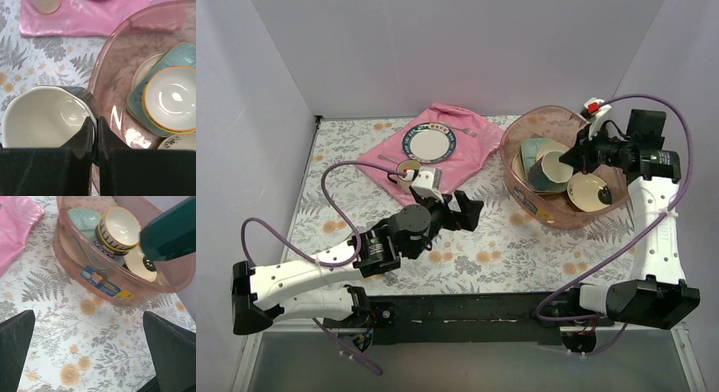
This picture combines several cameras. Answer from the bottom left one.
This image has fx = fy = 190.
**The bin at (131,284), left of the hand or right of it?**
Right.

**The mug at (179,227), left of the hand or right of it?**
Right.

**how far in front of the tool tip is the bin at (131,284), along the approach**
About 19.5 centimetres.

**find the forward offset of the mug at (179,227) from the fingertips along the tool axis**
About 16.7 centimetres.

